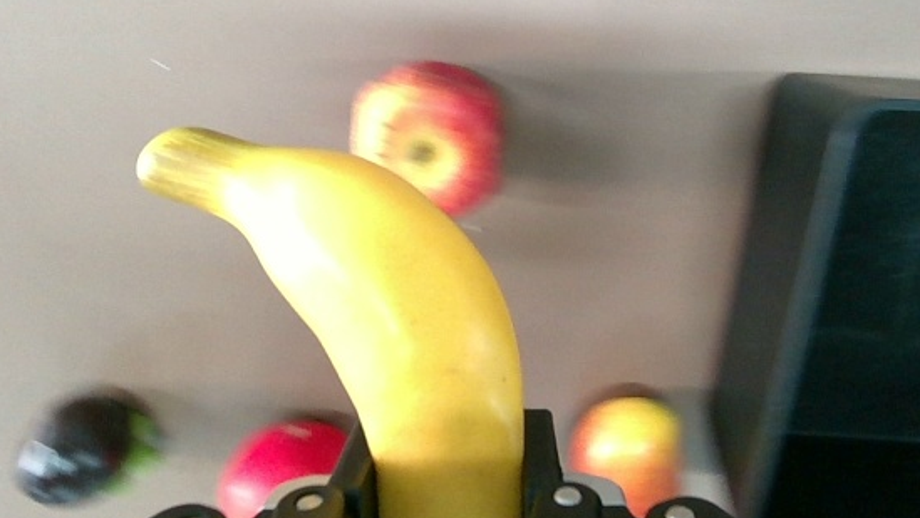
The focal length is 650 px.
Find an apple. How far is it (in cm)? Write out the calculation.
Location: (428, 119)
Endpoints: (369, 84), (499, 167)
Apparent size = √((499 - 369)² + (167 - 84)²) = 154 px
True size ≈ 6.7 cm
Distance from the camera = focal length × true size / apparent size = 650 × 6.7 / 154 = 28.3 cm
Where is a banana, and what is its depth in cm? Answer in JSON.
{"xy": [401, 302], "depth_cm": 12.5}
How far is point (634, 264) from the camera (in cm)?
36.4
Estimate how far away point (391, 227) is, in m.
0.130
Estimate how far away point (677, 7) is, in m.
0.311
